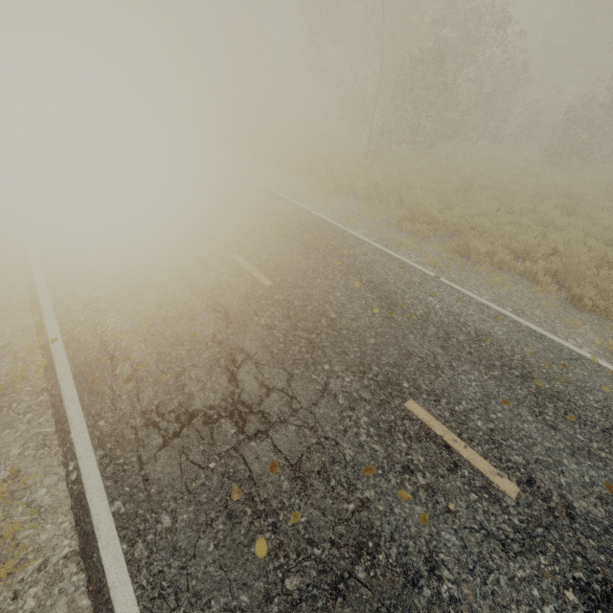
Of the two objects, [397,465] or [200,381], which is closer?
[397,465]

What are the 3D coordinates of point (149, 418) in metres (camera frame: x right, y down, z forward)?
(-2.03, 1.44, 3.97)

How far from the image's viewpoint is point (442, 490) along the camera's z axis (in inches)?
136

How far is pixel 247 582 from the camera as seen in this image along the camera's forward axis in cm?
278

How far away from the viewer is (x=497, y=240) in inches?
354

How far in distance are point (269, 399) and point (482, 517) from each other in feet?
8.99

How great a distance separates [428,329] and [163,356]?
456cm

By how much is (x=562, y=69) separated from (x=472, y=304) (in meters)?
28.8

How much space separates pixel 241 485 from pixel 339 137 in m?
22.0

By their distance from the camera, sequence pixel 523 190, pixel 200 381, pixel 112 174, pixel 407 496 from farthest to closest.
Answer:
pixel 523 190 > pixel 112 174 > pixel 200 381 > pixel 407 496

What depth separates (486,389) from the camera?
4621 mm

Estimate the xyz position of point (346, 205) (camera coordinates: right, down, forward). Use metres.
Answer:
(1.44, -3.67, 11.14)

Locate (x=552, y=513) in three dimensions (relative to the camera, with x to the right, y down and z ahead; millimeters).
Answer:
(2668, 2252, 3328)

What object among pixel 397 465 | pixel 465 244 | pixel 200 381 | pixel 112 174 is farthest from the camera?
pixel 112 174

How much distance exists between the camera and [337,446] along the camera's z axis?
3.77m

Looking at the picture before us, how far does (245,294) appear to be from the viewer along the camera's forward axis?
6.05 m

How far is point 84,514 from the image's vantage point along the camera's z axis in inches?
125

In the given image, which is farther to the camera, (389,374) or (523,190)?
(523,190)

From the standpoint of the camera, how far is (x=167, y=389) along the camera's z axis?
14.1ft

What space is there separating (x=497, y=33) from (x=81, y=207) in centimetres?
2000

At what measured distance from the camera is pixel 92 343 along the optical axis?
492 cm

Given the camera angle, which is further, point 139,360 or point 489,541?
point 139,360

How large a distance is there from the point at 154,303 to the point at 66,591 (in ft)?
13.2
